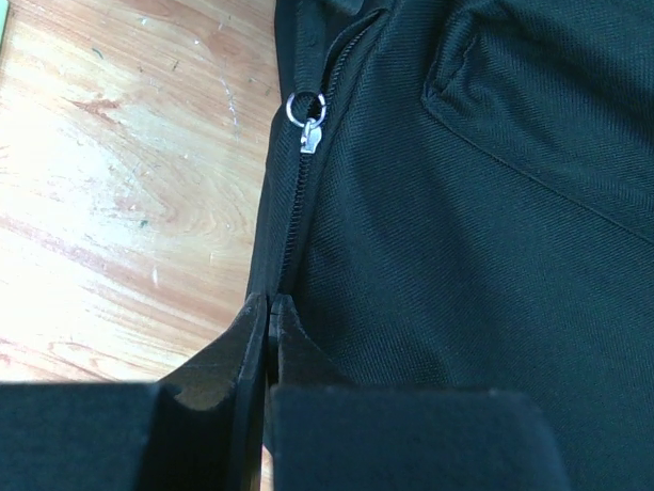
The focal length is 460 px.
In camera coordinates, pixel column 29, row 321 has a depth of 9 inches.
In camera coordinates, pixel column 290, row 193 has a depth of 6 inches.
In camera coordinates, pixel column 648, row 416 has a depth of 9 inches.
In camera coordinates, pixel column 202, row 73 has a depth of 10 inches.
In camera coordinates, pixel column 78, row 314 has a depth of 9 inches.
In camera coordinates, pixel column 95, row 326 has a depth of 10 inches.
